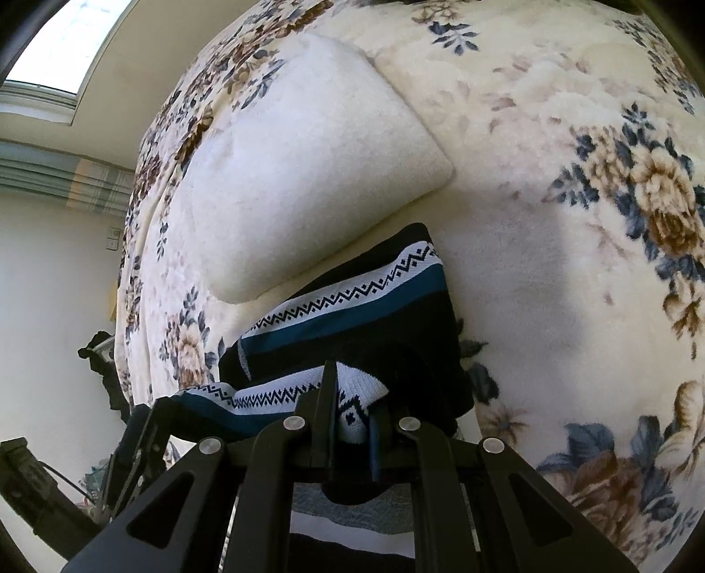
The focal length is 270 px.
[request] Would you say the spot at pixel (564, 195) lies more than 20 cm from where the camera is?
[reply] No
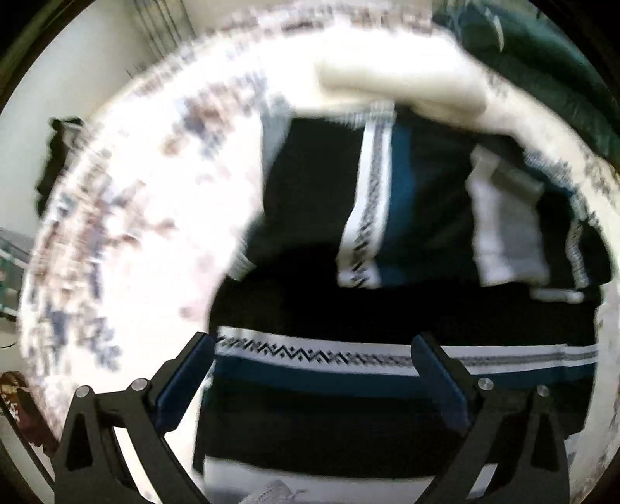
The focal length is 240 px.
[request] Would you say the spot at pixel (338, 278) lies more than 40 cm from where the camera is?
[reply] No
